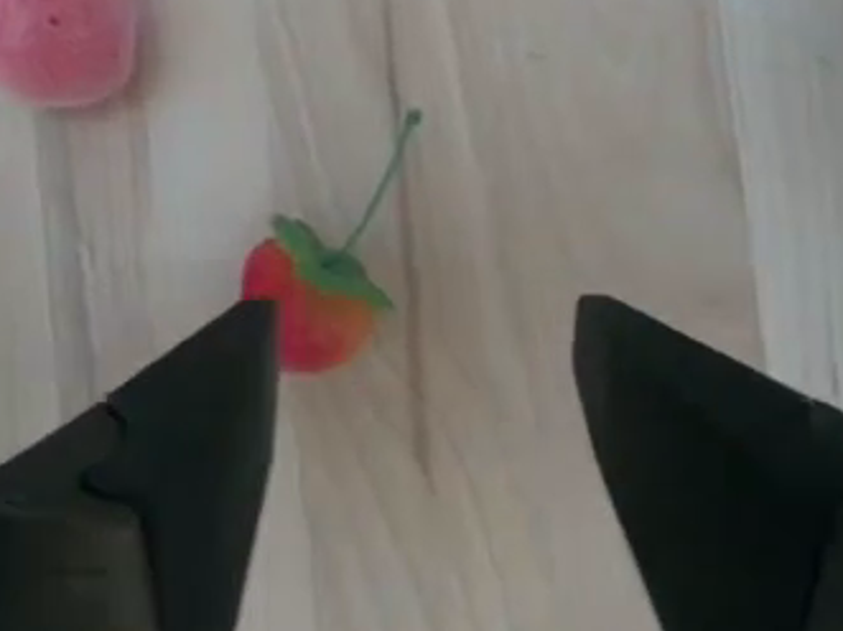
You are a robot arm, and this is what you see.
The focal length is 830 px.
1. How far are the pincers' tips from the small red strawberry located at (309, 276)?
Around 4.2 cm to the small red strawberry located at (309, 276).
